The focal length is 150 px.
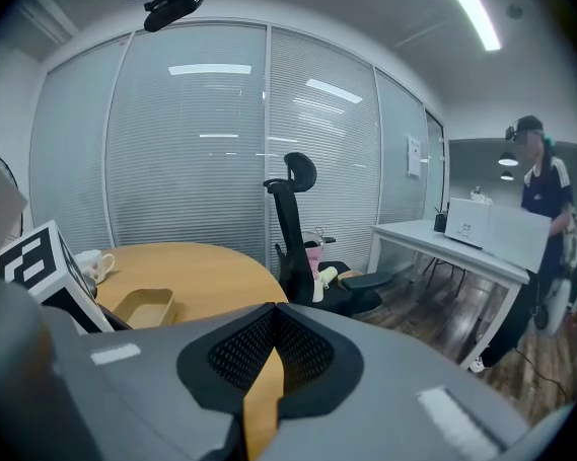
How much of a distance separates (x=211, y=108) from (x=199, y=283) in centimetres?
92.6

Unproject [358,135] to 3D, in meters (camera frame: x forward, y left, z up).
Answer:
(1.045, -0.555, 0.745)

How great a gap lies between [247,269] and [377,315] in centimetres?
116.4

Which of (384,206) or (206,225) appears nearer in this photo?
(206,225)

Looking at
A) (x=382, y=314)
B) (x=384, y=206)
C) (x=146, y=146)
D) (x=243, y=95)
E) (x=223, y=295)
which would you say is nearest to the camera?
(x=223, y=295)

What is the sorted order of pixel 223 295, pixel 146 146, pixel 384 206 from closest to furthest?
pixel 223 295 → pixel 146 146 → pixel 384 206

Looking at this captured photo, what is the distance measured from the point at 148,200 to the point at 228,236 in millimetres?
532

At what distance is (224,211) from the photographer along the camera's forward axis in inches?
33.62

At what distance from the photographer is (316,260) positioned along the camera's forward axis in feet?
2.57

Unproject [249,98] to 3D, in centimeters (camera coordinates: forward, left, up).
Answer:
(74.0, 22.1, 79.5)

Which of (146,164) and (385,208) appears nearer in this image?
(146,164)

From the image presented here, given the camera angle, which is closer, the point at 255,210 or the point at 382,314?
the point at 255,210

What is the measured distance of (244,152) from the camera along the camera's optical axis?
816mm

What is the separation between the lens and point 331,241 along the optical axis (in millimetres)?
1027

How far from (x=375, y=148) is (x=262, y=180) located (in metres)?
1.02

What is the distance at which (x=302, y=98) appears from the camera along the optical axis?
0.84 m

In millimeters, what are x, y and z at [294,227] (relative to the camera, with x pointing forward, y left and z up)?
(505, -20, 10)

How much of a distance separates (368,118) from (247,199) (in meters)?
1.20

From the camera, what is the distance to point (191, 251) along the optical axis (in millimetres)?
543

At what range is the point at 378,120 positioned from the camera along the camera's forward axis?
42.70 inches

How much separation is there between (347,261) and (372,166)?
2.747 ft

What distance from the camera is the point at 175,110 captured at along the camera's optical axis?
24.16 inches

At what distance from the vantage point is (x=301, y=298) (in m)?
0.60
